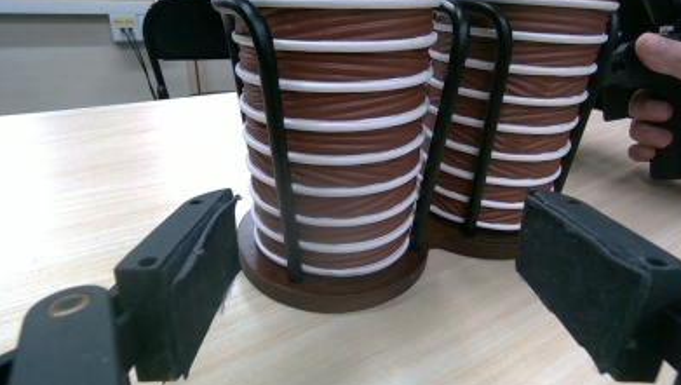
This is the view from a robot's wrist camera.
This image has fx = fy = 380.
Give the depth of the surface at (244, 321) relative to the camera. [m] 0.167
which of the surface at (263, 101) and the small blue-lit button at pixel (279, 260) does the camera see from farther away small blue-lit button not found
